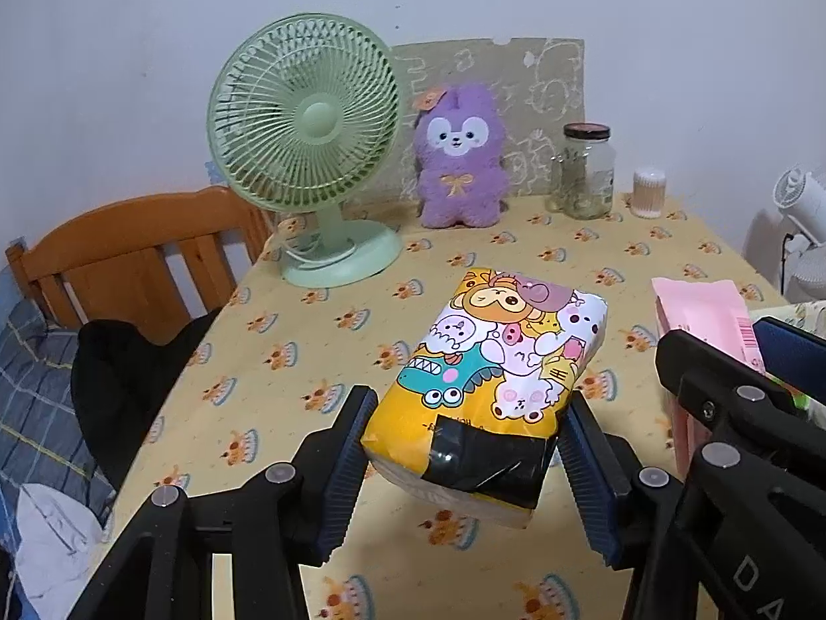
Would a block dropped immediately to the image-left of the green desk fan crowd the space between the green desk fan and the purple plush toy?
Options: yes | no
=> no
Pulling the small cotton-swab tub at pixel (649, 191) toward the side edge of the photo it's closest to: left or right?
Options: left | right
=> right
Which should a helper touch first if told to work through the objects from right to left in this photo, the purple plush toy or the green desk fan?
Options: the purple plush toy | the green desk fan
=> the purple plush toy
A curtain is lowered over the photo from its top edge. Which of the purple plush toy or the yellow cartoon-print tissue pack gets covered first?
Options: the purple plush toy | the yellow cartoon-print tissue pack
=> the purple plush toy
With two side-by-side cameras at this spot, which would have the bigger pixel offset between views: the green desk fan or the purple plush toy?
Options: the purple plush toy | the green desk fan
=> the green desk fan
